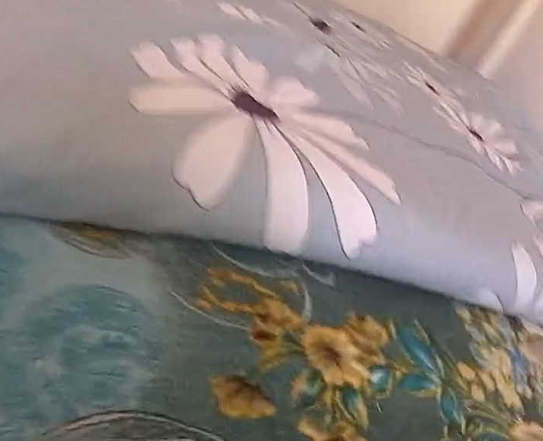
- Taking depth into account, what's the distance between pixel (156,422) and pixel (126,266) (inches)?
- About 3.7 inches.
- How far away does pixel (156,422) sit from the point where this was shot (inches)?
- Its depth is about 7.4 inches.
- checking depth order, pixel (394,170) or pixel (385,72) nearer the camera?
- Should be pixel (394,170).
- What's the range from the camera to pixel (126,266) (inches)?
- About 9.9 inches.
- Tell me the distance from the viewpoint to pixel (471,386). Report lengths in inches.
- The depth is 11.5 inches.
